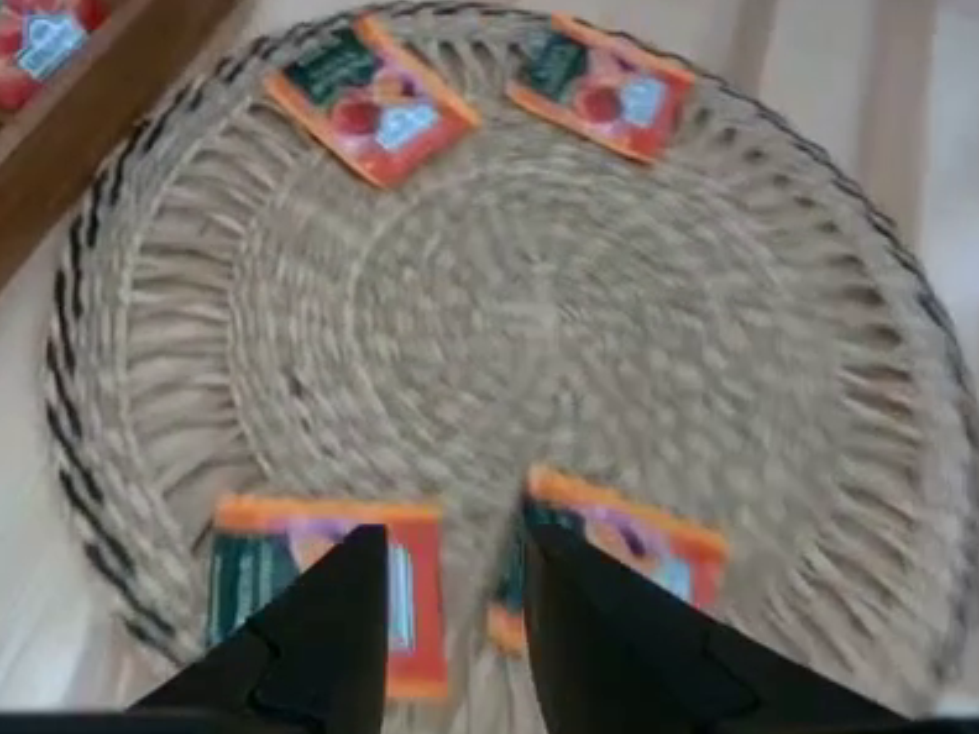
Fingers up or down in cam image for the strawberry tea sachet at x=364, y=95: up
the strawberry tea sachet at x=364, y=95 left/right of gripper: left
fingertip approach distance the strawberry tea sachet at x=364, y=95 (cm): 28.5
